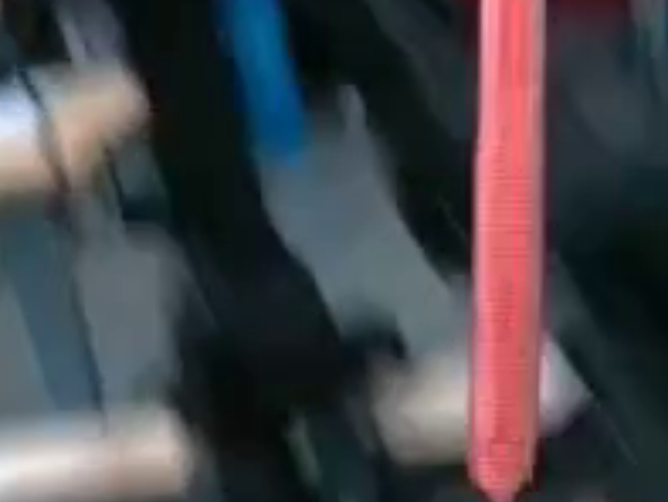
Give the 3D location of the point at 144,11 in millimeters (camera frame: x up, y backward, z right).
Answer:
(108, -520, -85)

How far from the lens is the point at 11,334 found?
3.117 meters

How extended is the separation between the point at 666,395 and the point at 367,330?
13.72 inches

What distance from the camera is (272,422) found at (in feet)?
1.959

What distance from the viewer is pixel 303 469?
60.6cm

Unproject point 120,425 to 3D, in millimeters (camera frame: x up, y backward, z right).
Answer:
(-129, -808, -155)

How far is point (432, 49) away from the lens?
0.410 metres

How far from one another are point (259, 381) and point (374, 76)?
8.52 inches

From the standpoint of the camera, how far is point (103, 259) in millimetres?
3263

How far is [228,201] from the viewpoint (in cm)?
55.4

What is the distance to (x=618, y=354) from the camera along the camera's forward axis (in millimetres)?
349

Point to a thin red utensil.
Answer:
(503,106)

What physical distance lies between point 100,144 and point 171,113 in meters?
1.425

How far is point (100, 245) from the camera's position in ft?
10.965

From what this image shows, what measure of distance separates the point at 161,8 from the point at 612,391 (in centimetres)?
28.6
